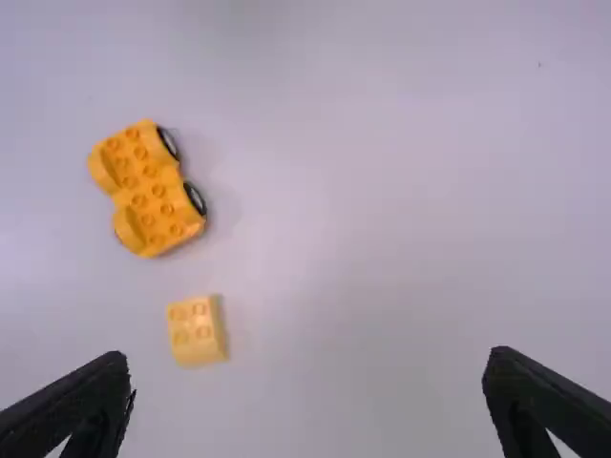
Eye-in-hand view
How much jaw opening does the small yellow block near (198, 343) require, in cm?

~3.5 cm

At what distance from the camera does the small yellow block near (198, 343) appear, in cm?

~25.2 cm

